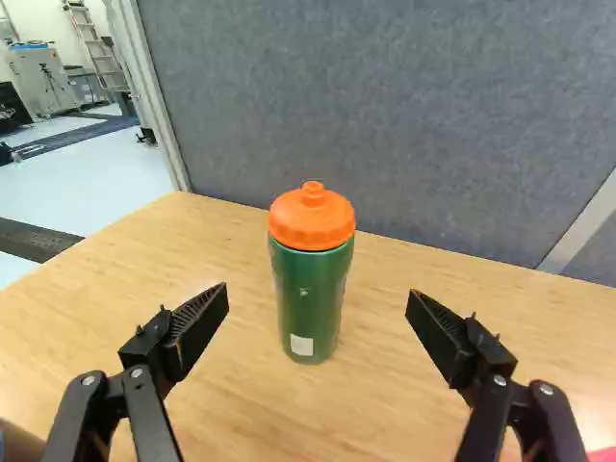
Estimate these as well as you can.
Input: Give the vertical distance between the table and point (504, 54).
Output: Approx. 0.312m.
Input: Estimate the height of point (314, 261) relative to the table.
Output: Approx. 0.179m.
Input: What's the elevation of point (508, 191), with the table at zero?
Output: Approx. 0.128m.
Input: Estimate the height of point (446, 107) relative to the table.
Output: Approx. 0.242m.
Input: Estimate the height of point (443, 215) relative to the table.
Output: Approx. 0.060m.
